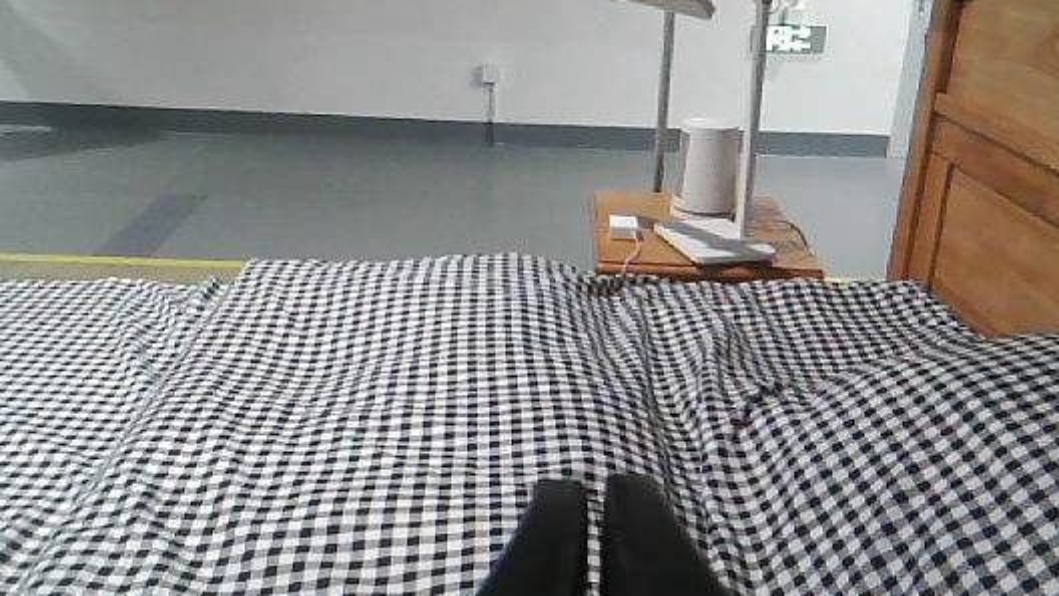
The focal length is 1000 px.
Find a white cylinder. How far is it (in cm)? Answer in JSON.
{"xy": [711, 143], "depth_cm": 192.6}
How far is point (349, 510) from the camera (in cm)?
81.3
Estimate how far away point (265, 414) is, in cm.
100.6
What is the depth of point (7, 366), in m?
1.263
